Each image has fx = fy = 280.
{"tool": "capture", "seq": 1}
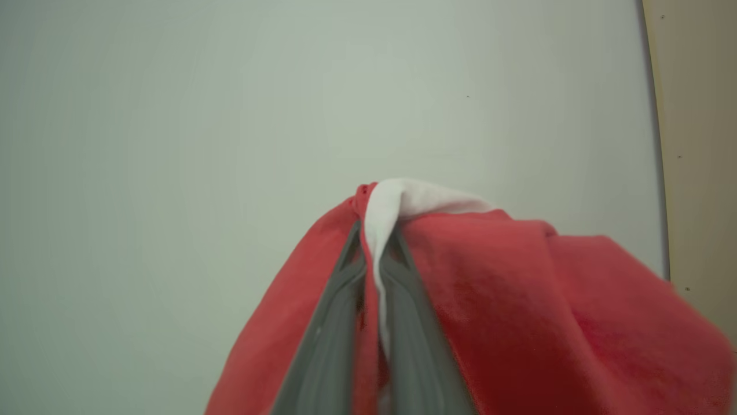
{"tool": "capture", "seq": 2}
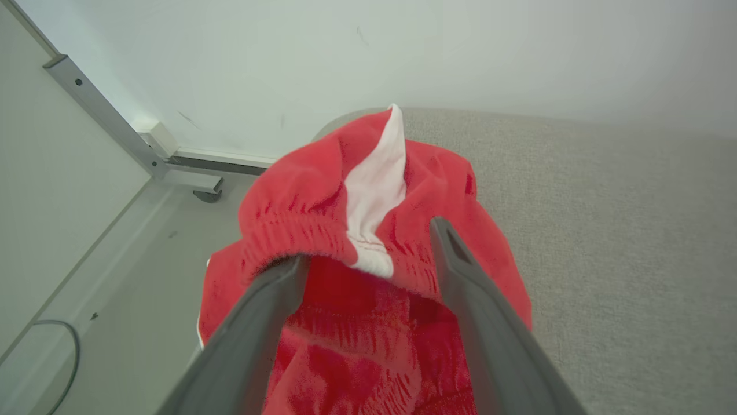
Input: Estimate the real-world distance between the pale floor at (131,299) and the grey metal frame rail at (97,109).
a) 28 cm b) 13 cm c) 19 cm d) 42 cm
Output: d
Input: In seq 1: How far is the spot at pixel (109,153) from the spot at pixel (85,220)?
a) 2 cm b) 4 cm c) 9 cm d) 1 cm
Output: c
